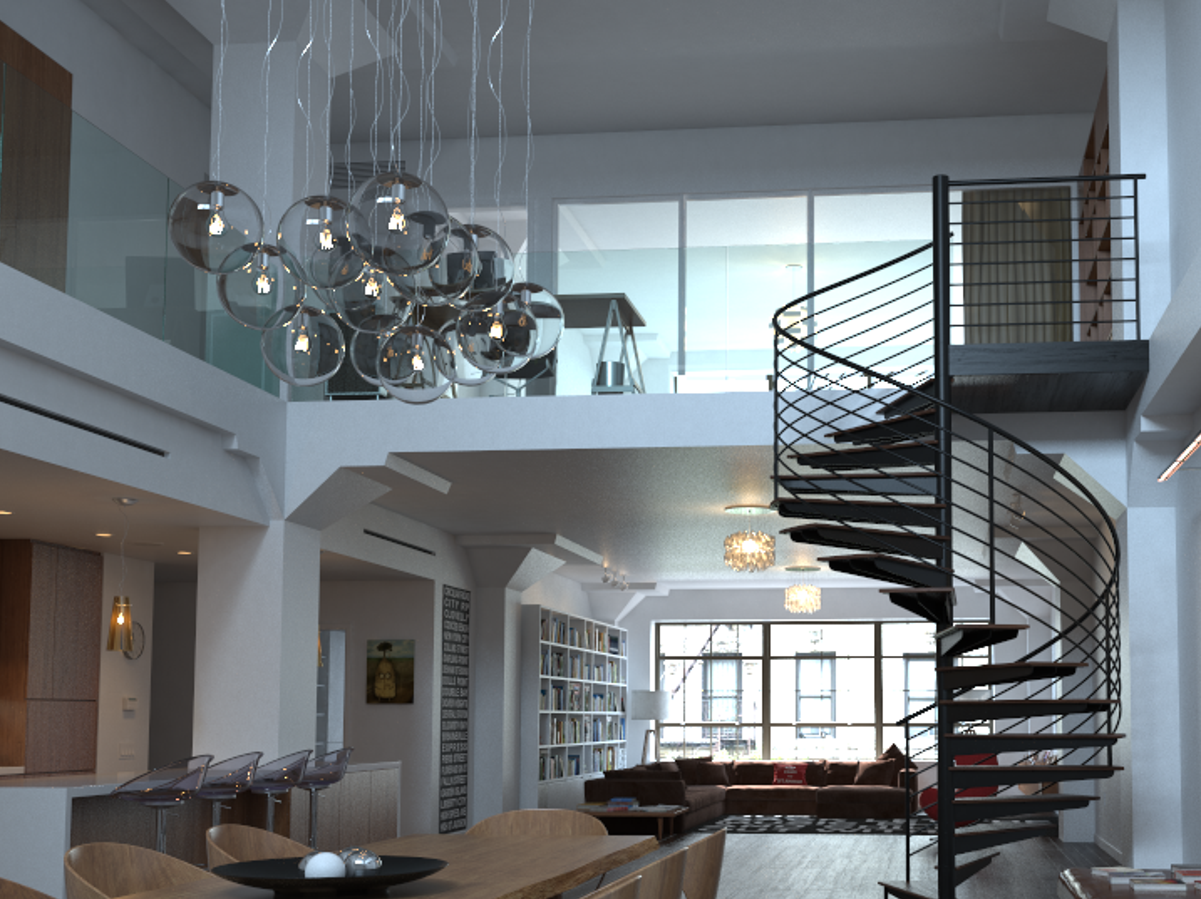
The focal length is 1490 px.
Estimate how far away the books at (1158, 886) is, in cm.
654.1
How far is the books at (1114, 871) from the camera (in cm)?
713.1
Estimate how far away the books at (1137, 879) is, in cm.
681.0
